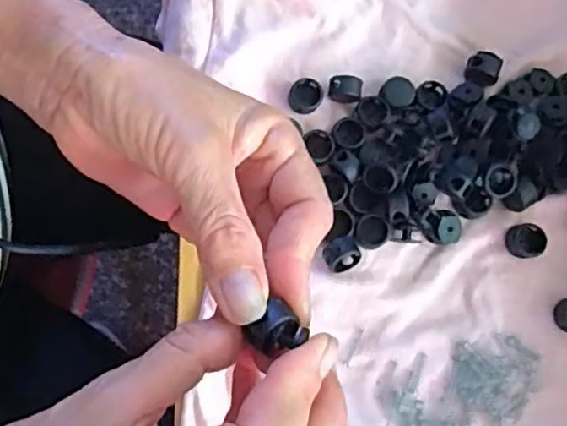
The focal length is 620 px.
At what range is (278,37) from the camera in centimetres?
32.7

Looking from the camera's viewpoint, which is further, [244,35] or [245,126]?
[244,35]

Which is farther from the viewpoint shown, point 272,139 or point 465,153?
point 465,153

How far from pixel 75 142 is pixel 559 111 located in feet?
0.79

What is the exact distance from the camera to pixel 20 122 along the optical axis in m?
0.53

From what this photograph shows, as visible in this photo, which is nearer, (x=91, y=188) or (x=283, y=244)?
(x=283, y=244)

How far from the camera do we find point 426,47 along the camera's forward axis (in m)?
0.34

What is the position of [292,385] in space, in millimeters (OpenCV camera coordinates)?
(2, 50, 181)

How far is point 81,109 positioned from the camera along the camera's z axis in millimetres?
224

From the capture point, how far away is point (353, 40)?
13.04 inches

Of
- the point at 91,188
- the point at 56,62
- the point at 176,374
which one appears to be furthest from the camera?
the point at 91,188

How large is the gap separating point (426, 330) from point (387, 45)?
14.9cm

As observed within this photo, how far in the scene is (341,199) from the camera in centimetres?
31.2

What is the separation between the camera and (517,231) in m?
0.32

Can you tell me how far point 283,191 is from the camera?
0.23 metres

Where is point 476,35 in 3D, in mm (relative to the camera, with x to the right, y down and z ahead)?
(103, -96, 339)

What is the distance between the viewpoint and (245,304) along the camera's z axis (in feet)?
0.64

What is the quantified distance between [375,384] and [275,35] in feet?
0.60

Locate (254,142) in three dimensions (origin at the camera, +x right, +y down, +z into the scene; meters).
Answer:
(-0.011, -0.026, 0.229)

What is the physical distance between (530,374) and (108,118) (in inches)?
9.20

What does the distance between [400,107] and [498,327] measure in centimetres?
11.9

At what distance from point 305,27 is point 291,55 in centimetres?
1.6

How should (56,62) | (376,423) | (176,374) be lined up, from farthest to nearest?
(376,423), (56,62), (176,374)
